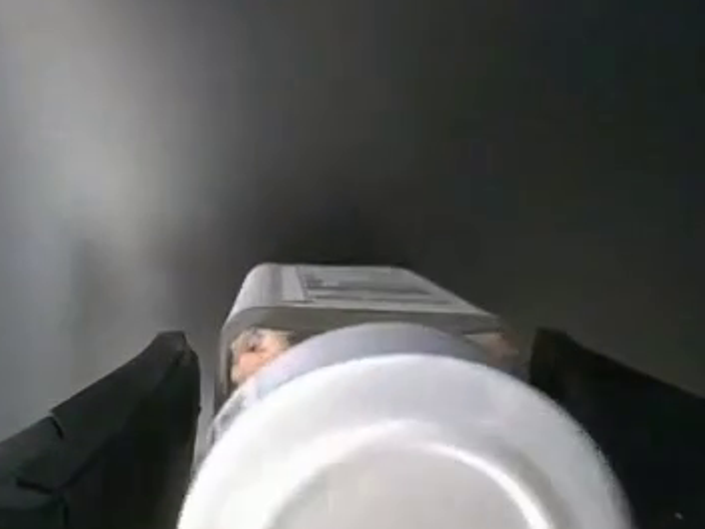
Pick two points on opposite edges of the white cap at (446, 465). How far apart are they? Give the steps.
Real size ~ 3.9 cm
Endpoints: (203, 465), (605, 465)
Apparent size = 605 - 203 = 402 px
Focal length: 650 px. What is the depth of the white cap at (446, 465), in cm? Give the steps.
Distance = focal length * real size / apparent size = 650 * 3.9 / 402 = 6.3 cm
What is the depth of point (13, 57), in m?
0.165
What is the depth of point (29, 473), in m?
0.061
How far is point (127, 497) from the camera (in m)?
0.073
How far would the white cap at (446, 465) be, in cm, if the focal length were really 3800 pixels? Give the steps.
Distance = focal length * real size / apparent size = 3800 * 3.9 / 402 = 36.9 cm
